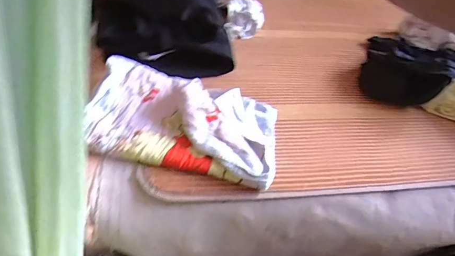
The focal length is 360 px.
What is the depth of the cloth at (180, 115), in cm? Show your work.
Edges: (86, 104), (275, 147)
Real size ≈ 31.5 cm
Apparent size = √((275 - 86)² + (147 - 104)²) = 194 px
Depth = focal length × real size / apparent size = 360 × 31.5 / 194 = 58.5 cm
